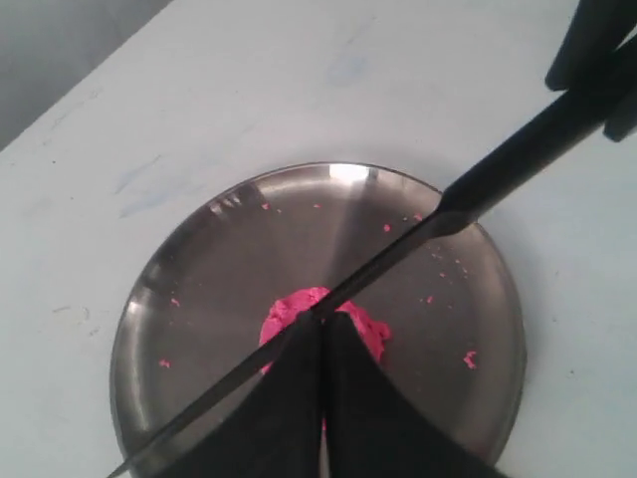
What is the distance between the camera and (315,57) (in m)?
0.505

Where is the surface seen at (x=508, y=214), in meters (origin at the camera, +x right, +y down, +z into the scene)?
(0.135, -0.002, 0.348)

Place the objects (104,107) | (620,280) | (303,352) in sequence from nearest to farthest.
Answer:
(303,352)
(620,280)
(104,107)

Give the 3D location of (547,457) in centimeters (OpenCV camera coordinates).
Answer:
(12.0, 12.5, 25.8)

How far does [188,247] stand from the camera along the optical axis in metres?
0.376

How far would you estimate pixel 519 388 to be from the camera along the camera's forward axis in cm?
26.7

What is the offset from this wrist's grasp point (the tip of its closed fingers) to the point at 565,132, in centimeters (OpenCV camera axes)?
(7.4, -5.8, 3.2)

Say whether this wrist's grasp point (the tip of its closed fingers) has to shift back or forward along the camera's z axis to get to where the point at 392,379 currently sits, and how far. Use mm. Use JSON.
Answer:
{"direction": "forward", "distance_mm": 175}

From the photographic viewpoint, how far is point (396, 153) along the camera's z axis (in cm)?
40.3

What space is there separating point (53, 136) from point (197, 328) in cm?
30.3

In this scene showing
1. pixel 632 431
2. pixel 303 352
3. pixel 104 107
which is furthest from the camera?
pixel 104 107

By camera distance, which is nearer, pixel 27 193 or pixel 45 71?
pixel 27 193

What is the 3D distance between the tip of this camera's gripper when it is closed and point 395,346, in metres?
0.199

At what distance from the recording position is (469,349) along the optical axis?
295mm

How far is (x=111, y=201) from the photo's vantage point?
0.438m

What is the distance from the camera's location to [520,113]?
40.2 centimetres

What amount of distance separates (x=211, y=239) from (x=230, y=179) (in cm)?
6.7

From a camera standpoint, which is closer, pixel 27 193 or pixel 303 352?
pixel 303 352

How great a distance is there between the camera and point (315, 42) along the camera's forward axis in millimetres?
520

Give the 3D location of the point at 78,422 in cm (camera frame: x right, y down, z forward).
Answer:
(-15.5, 13.3, 32.1)

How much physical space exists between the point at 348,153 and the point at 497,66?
159 mm

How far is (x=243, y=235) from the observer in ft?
1.248

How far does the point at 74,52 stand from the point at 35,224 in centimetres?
26.0

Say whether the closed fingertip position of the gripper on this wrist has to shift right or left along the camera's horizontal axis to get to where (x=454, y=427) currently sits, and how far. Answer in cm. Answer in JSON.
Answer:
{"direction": "right", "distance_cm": 7.4}

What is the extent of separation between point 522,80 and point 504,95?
0.91 inches

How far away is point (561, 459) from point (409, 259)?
14.2 cm

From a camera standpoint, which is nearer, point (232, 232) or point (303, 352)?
point (303, 352)
